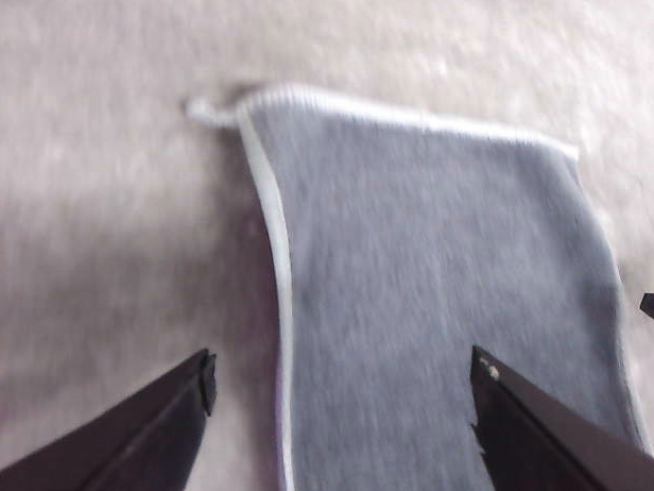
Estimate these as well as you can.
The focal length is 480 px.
**Distance from camera: which is greater, pixel (21,91) or the cloth near (434,303)?**
cloth near (434,303)

**What is the distance between the camera and pixel (512,73)? Give it in metres.**
0.272

**how far away is pixel (47,221) from the camera in this shot
Give it in metres.**
0.132

**Estimate how far from the lens pixel (260,200) is. Give it in metres.**
0.169

**How far away from the viewer does pixel (312,336) sit? Give it in metres.**
0.171

**Compute the depth of pixel (230,427) in camera coordinates. Give it in metres.**
0.150

**Work out how far pixel (505,368) is from the camera's viewpoint. Give it in metres.**
0.112

